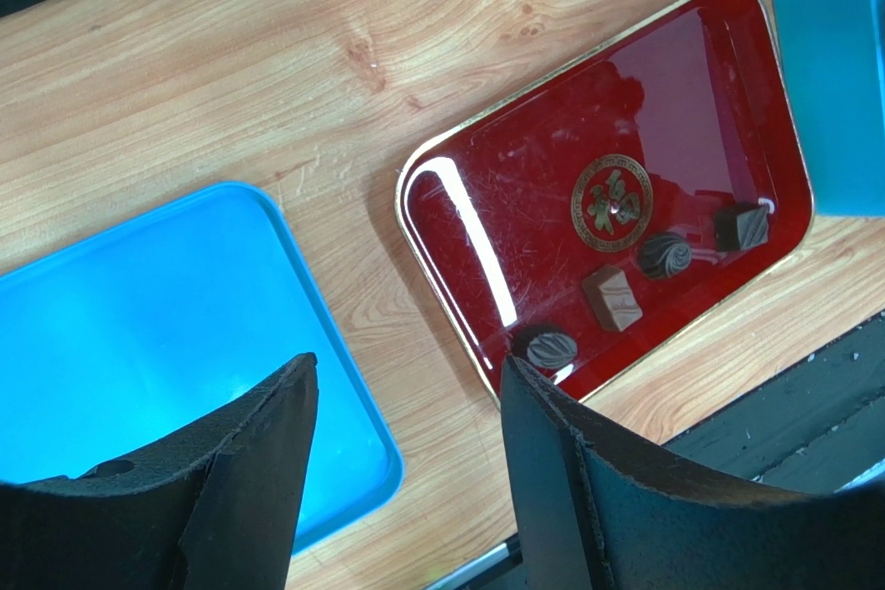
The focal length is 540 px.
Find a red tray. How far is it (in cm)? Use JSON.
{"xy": [664, 111], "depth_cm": 30.9}
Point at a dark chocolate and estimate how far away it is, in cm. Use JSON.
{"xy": [608, 290], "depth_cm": 30.4}
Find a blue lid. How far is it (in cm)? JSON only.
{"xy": [87, 352], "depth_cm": 24.5}
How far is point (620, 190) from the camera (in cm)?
31.0
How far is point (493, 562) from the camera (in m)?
0.336
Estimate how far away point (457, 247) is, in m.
0.287
